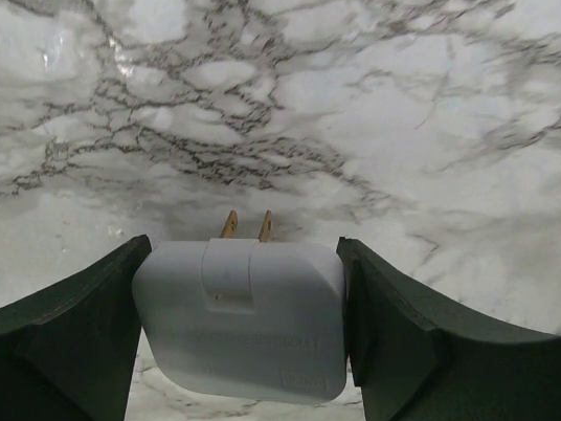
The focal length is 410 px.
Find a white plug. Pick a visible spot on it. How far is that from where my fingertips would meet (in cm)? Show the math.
Where the fingertips would meet: pixel (247, 247), depth: about 14.9 cm
White plug: pixel (243, 315), depth: about 11.8 cm
Forward = object depth - fingertip depth = 11.8 - 14.9 = -3.1 cm
Right of the fingertips: about 0.0 cm
Down from the fingertips: about 1.6 cm
Straight-line distance = sqrt(forward^2 + right^2 + down^2) = sqrt((-3.1)^2 + 0.0^2 + 1.6^2) = 3.5 cm
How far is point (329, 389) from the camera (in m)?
0.12
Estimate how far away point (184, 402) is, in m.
0.20
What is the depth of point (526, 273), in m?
0.20
